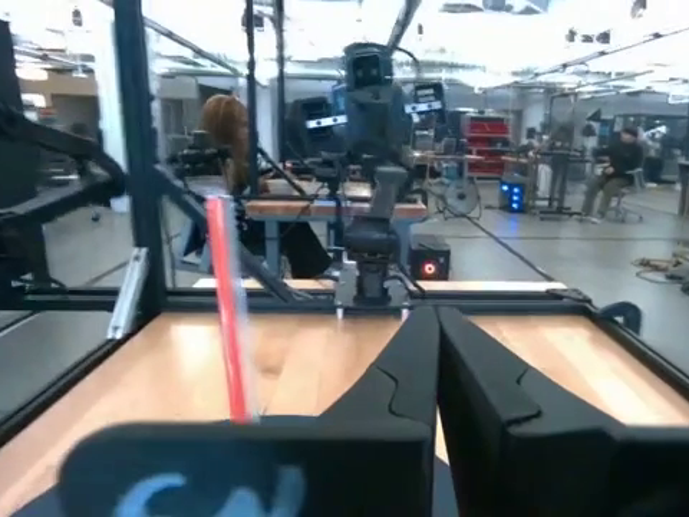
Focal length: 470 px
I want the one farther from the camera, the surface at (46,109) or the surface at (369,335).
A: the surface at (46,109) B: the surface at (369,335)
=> A
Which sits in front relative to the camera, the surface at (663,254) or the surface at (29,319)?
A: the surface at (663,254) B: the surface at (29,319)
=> B
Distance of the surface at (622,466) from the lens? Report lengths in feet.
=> 0.1 ft
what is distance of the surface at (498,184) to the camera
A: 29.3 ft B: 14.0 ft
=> B
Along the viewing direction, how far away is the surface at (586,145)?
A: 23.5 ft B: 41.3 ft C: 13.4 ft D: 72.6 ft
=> C
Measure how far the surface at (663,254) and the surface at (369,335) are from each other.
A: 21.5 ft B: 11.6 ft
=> B
